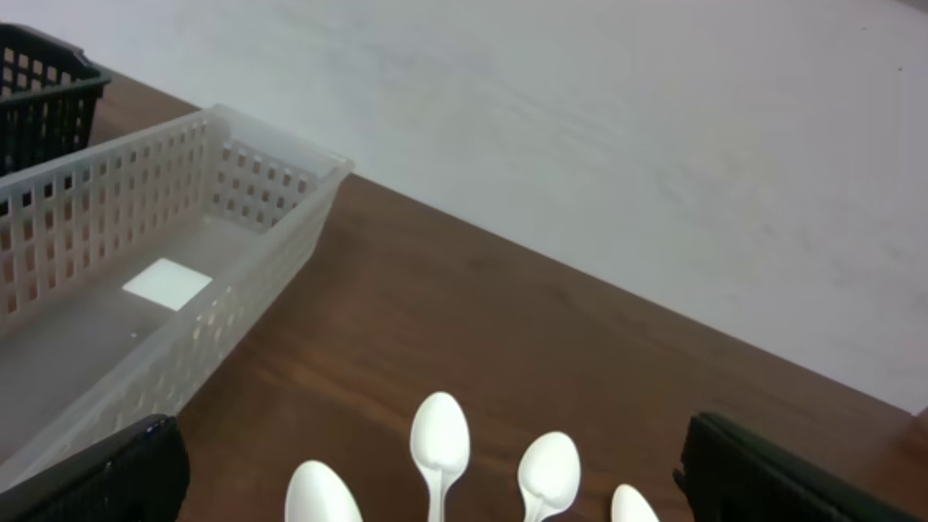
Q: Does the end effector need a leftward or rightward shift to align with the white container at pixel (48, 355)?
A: The white container lies to the gripper's left.
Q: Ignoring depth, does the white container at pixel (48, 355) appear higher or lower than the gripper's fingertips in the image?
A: In the image, the white container at pixel (48, 355) appears higher than the gripper's fingertips.
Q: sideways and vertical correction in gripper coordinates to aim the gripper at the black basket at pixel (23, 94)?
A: To line the gripper up with the black basket at pixel (23, 94) in its own frame, it should move 25.6cm left and 3.1cm up.
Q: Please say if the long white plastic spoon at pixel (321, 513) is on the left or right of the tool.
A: The lateral correction needed for the long white plastic spoon at pixel (321, 513) is to the left.
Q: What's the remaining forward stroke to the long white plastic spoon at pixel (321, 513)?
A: Along the tool axis, the long white plastic spoon at pixel (321, 513) sits beyond the tool tip by 11.1cm.
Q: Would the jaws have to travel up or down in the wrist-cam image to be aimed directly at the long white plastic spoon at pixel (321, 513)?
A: In the wrist camera frame, the gripper points at the long white plastic spoon at pixel (321, 513) by going down.
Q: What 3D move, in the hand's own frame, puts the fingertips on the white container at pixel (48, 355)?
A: The fingertips will meet the white container at pixel (48, 355) after a gripper-frame move of 20.4cm left, 9.1cm down and 16.4cm forward.
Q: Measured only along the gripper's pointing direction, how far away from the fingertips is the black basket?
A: In the pointing direction, the distance still to close between the jaws and the black basket is 27.5cm.
